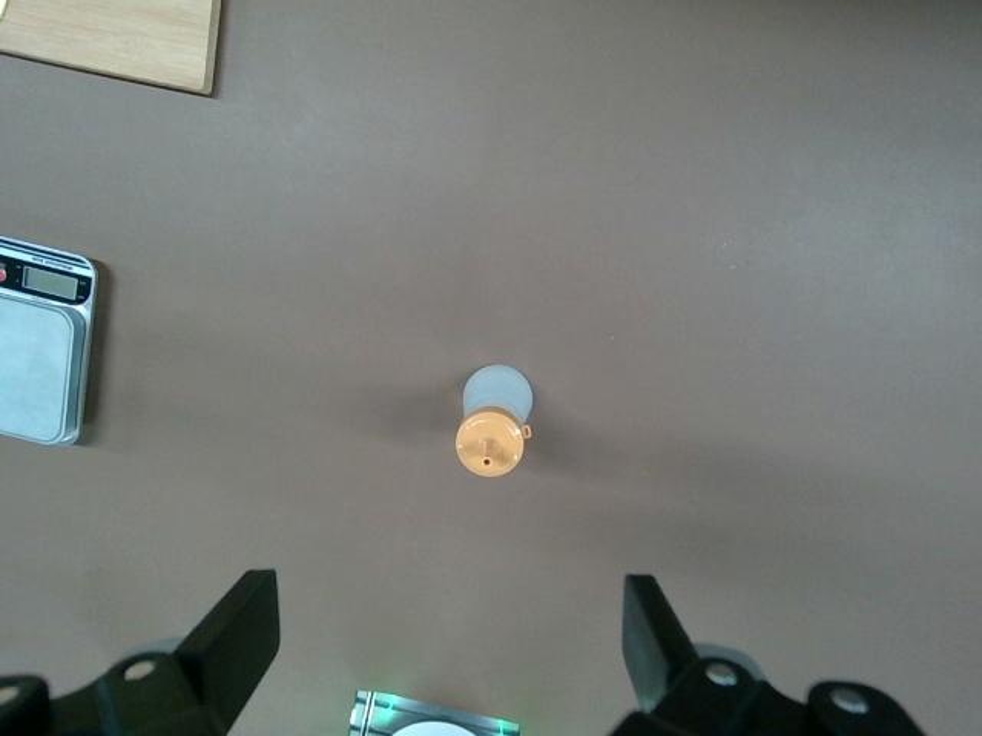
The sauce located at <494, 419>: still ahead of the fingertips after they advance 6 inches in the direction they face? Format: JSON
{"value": true}
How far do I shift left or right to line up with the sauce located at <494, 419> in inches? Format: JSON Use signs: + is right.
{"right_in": 0.5}
